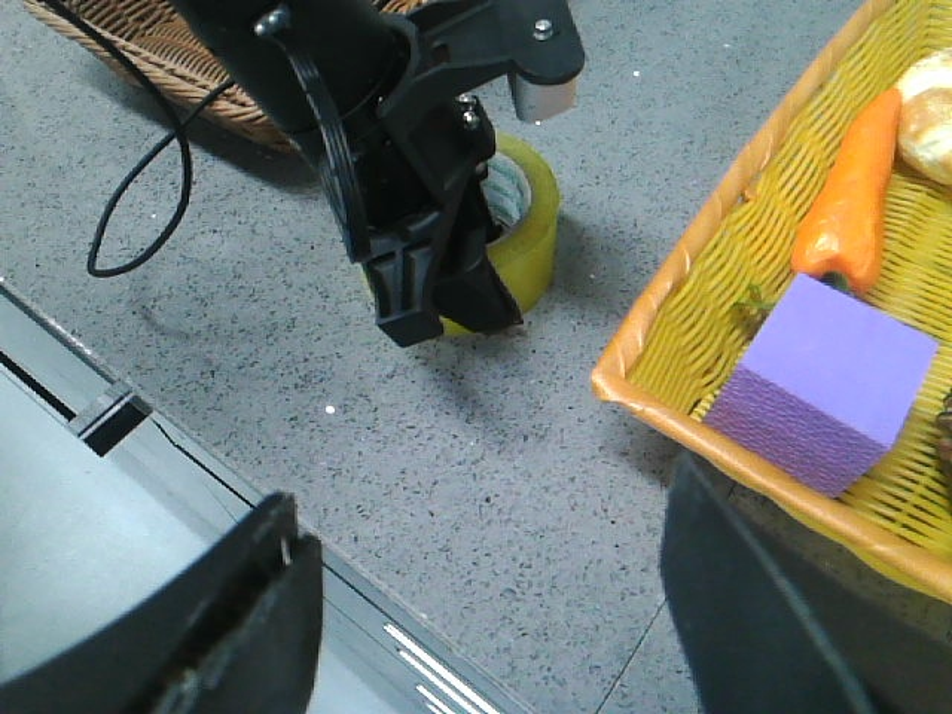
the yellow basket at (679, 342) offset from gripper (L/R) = right by 9 centimetres
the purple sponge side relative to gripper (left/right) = right
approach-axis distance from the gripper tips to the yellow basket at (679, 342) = 21 centimetres
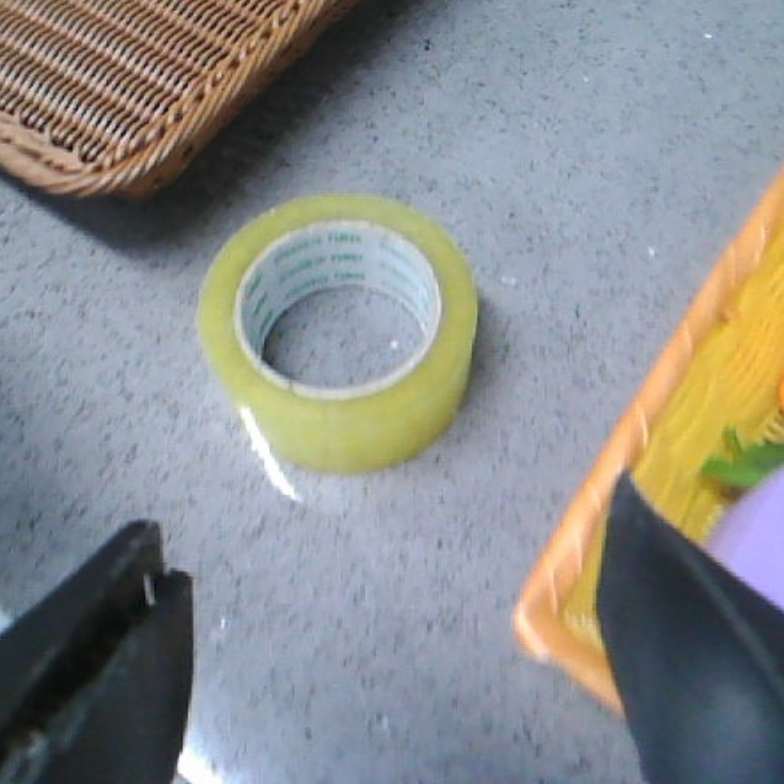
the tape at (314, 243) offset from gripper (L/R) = left by 3 centimetres
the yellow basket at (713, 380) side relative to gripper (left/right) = right
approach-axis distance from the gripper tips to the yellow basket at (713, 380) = 20 centimetres
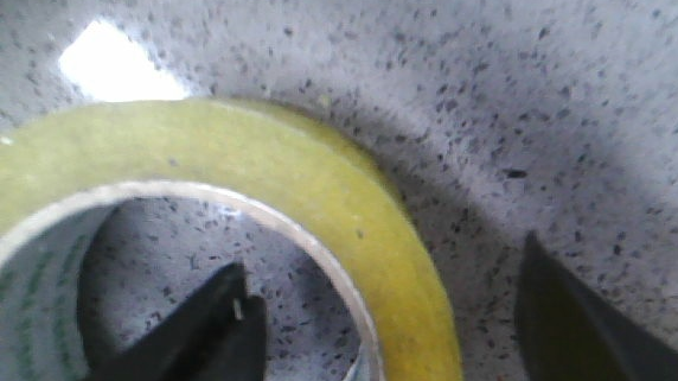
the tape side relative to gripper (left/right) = left
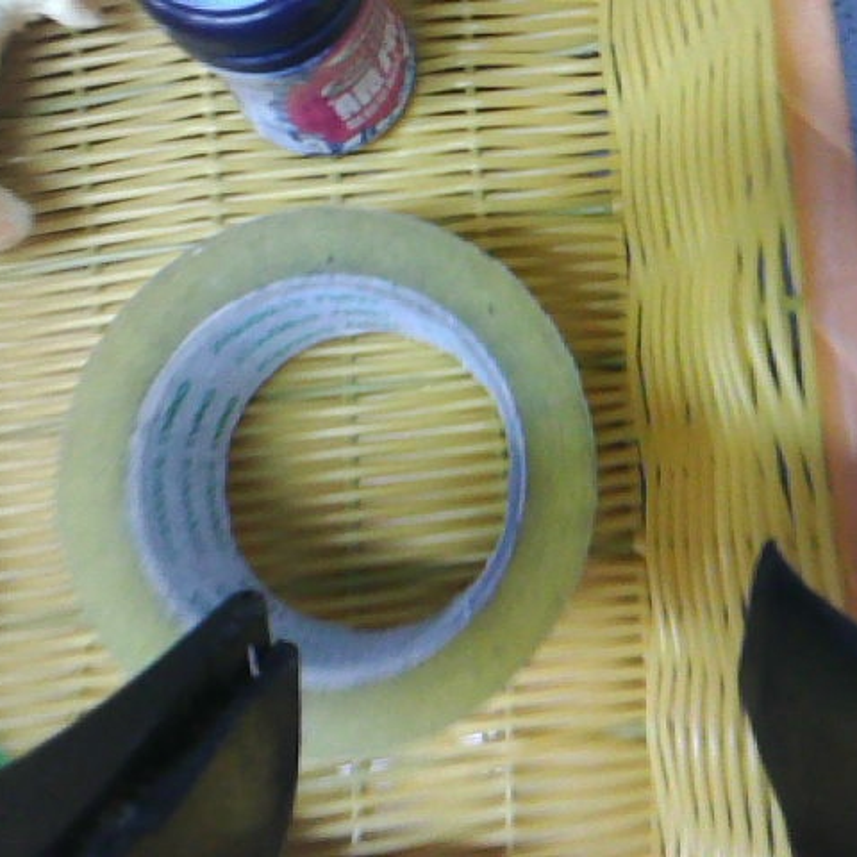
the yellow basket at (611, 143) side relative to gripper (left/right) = right
